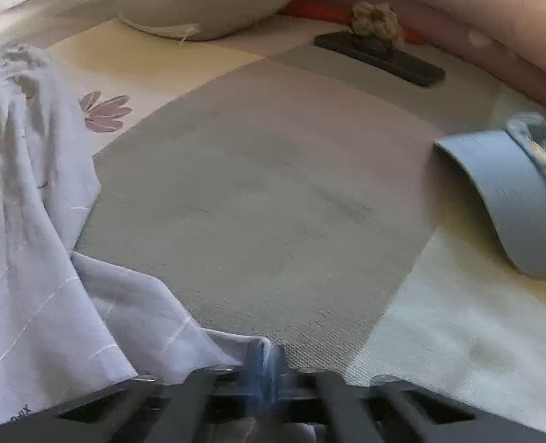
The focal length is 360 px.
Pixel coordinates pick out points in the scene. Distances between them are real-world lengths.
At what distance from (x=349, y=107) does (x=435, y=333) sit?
0.695 feet

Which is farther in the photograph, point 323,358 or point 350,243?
point 350,243

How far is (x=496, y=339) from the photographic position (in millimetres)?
170

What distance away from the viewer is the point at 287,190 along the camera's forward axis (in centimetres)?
23.2

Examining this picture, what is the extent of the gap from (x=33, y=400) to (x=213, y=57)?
36.6 centimetres

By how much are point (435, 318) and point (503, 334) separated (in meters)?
0.050

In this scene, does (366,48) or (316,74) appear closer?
(316,74)

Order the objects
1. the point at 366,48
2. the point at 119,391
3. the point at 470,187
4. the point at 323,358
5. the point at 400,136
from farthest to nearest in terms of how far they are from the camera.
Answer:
the point at 366,48 > the point at 400,136 > the point at 470,187 > the point at 323,358 > the point at 119,391

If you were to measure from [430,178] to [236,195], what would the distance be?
14.6 cm

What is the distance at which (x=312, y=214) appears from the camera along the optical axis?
0.723 ft

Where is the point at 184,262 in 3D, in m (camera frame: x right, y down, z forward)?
(-0.049, 0.022, 0.192)

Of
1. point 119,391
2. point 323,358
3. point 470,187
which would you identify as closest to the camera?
point 119,391

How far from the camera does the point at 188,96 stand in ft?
1.017

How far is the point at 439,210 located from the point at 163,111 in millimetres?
237

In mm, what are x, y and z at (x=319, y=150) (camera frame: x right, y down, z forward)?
(35, -54, 263)

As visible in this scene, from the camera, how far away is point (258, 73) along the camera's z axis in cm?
34.4

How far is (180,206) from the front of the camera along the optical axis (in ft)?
0.719

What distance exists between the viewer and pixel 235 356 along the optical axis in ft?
0.472

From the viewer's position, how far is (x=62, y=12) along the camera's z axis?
0.592 meters

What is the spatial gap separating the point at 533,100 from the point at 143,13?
0.572 m

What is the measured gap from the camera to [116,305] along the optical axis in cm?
16.2

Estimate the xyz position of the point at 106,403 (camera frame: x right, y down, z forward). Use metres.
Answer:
(-0.040, 0.042, 0.070)

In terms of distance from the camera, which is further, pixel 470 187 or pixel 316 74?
pixel 316 74
